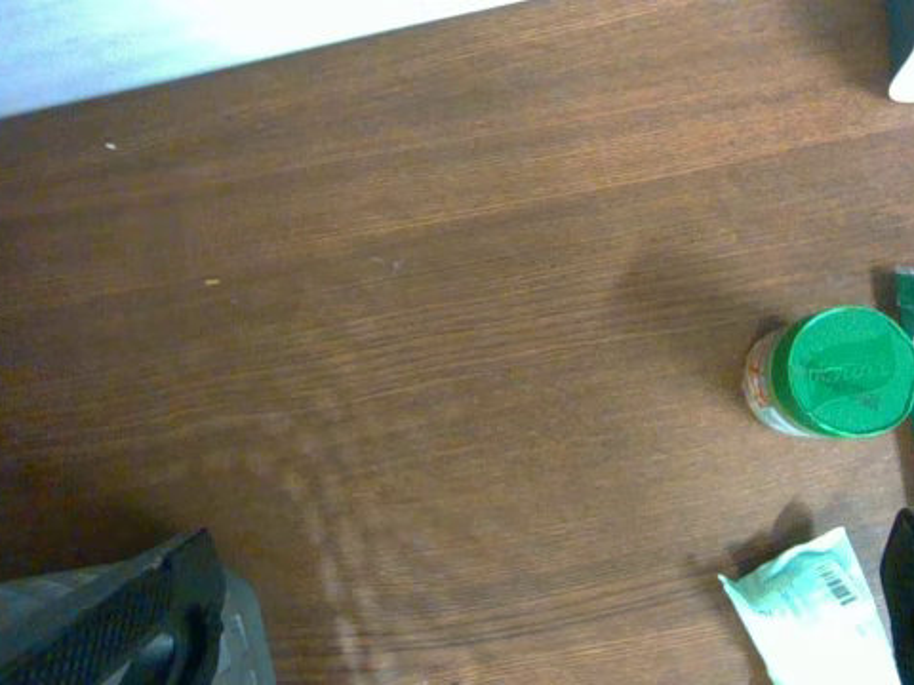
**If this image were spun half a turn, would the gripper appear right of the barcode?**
yes

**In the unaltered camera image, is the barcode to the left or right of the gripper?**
right

